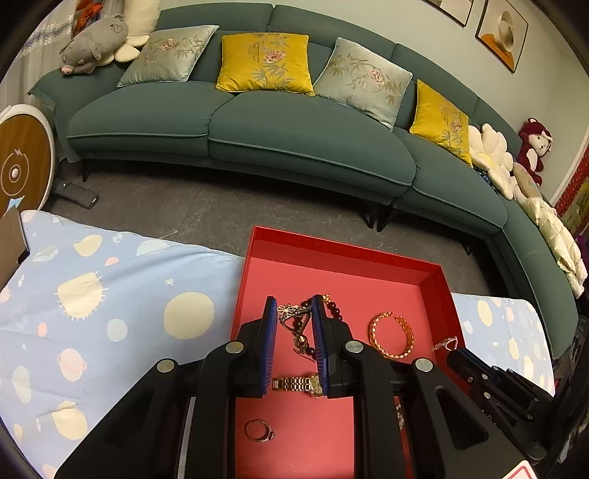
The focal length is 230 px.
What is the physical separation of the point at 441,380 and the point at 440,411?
0.043 feet

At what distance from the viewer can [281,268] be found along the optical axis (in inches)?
9.94

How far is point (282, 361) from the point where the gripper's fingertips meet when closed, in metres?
0.090

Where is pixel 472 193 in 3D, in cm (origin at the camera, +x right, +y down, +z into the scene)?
(75.7, -23.4, 74.4)

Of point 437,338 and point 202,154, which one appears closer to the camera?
point 437,338

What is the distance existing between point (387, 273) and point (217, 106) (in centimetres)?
70.9

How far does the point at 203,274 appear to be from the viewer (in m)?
0.224

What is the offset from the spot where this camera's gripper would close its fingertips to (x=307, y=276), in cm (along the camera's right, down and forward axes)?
(1.3, -0.2, 12.4)

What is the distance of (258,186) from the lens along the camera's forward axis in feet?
3.194

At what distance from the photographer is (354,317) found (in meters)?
0.236

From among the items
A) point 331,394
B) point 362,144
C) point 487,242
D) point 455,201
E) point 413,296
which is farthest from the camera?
point 487,242

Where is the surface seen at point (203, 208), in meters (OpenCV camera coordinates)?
(-0.358, -0.150, 0.820)

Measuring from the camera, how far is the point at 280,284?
24.0 centimetres

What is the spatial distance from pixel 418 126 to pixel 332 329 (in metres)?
1.178

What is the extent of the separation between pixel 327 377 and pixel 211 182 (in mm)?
990

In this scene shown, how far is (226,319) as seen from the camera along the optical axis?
0.201 metres

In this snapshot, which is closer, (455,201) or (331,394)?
(331,394)

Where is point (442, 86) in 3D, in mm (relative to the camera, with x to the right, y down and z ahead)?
(893, -980, 909)

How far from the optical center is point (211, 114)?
0.590 metres

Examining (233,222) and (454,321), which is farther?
(233,222)

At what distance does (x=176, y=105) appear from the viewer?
57.2cm

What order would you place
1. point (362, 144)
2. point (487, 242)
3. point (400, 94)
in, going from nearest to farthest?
1. point (362, 144)
2. point (400, 94)
3. point (487, 242)

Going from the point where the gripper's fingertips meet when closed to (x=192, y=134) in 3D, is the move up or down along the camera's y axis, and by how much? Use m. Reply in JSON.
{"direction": "up", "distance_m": 0.382}

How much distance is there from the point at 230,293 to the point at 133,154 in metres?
0.774

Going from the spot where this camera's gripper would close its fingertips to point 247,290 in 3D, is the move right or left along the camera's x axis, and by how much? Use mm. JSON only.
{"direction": "left", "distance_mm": 48}

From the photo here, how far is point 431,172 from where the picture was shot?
70.7 cm

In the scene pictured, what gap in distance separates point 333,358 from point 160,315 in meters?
0.182
